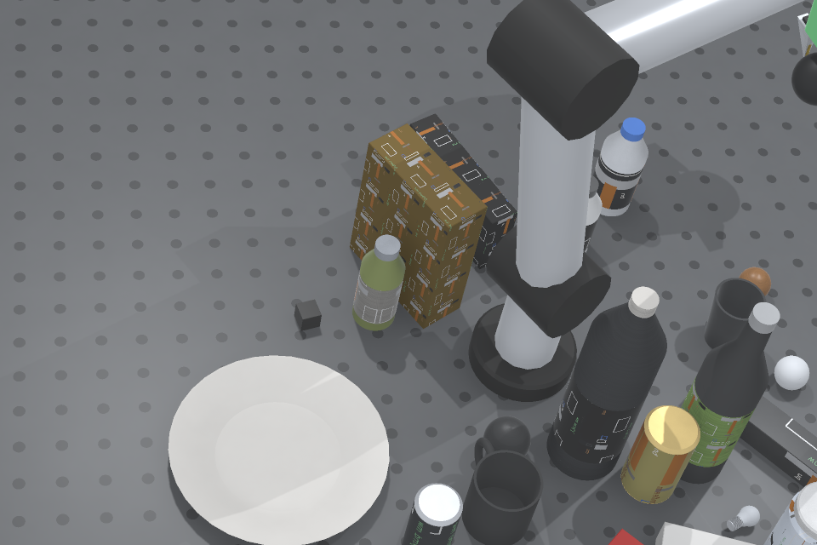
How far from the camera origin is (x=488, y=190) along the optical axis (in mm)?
2228

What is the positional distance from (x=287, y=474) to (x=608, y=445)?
37.3 cm

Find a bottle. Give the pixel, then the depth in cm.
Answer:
(608,387), 195.0 cm

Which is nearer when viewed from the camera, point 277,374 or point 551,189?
point 551,189

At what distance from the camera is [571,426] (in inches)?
80.28

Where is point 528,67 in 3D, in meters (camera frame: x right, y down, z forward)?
(0.113, -0.192, 1.654)

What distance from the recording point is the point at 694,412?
6.673 feet

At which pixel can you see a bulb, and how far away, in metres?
(744,519), 2.080 metres

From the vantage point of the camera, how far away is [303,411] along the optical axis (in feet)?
6.90

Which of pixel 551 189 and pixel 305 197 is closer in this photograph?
pixel 551 189

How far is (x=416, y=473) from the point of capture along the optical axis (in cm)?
207.8

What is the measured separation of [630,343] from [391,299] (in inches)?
14.04

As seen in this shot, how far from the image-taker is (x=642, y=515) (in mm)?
2086

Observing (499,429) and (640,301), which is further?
(499,429)

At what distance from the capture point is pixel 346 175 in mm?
2336

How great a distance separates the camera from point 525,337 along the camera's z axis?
82.57 inches

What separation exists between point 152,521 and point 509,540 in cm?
40.6

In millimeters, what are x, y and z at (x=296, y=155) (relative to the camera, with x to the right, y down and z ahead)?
(-148, -155, 2345)

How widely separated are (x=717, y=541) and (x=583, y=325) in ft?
1.14
